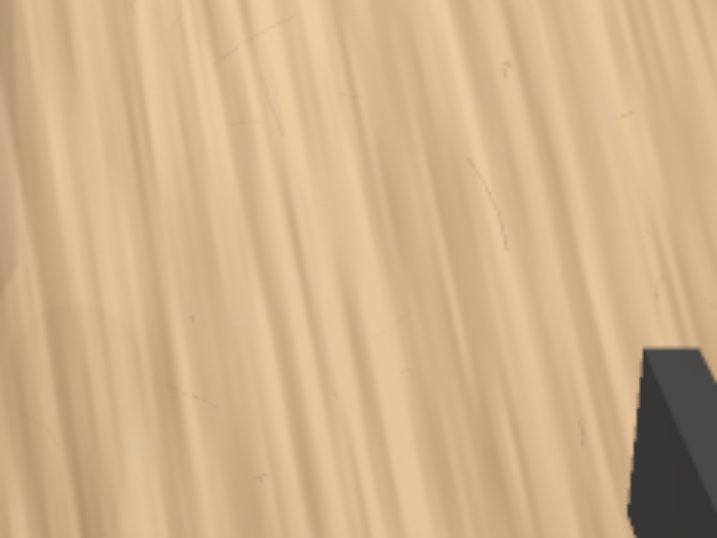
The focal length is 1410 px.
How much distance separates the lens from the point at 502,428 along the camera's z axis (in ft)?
0.75

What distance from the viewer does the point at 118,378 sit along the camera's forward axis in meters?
0.24

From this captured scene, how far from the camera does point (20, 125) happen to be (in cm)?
24.6

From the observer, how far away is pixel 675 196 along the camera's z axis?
0.23 m
